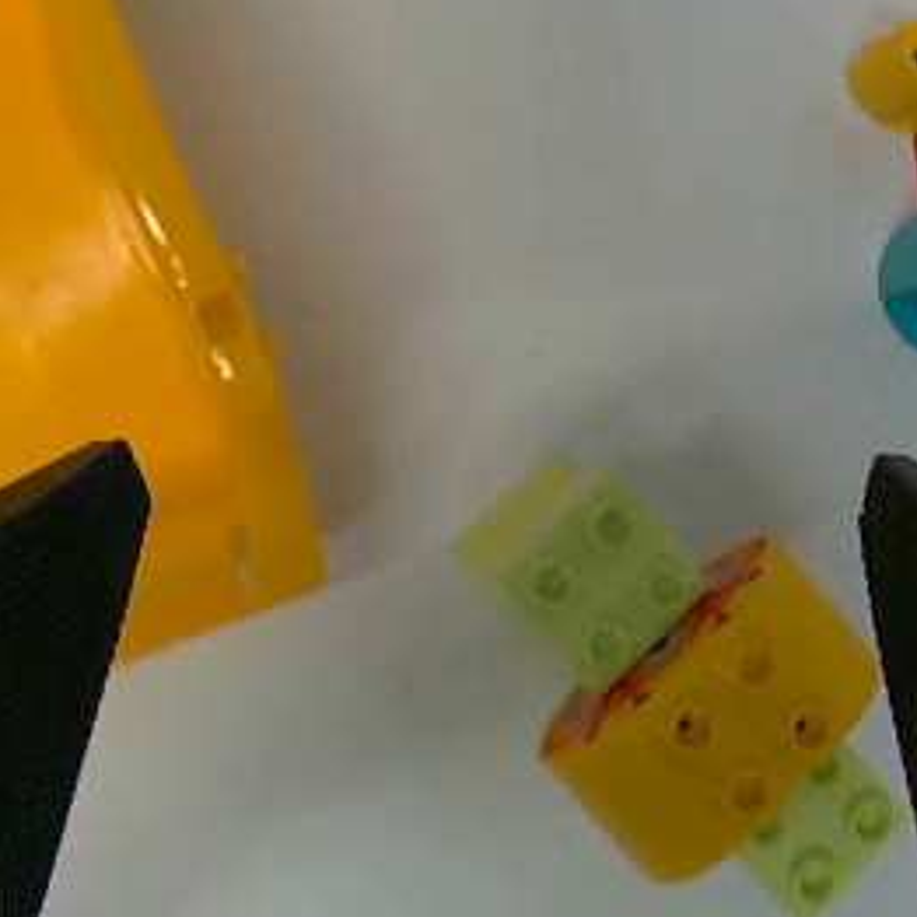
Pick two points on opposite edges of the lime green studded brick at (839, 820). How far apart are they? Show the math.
Actual size ≈ 3.0 cm
Edges: (769, 891), (878, 782)
Apparent size = √((878 − 769)² + (891 − 782)²) = 154 px
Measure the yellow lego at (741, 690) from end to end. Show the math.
Actual size ≈ 5.9 cm
Edges: (602, 822), (831, 605)
Apparent size = √((831 − 602)² + (822 − 605)²) = 315 px
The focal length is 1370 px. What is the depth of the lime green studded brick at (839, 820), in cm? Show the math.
Distance = focal length × actual size / apparent size = 1370 × 3.0 / 154 = 26.7 cm
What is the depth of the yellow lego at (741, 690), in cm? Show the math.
Distance = focal length × actual size / apparent size = 1370 × 5.9 / 315 = 25.7 cm
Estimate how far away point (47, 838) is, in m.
0.13
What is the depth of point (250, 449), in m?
0.24
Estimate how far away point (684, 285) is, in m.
0.33
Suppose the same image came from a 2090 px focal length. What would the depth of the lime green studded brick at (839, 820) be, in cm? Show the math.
Distance = focal length × actual size / apparent size = 2090 × 3.0 / 154 = 40.7 cm
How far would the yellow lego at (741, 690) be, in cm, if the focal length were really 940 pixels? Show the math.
Distance = focal length × actual size / apparent size = 940 × 5.9 / 315 = 17.6 cm
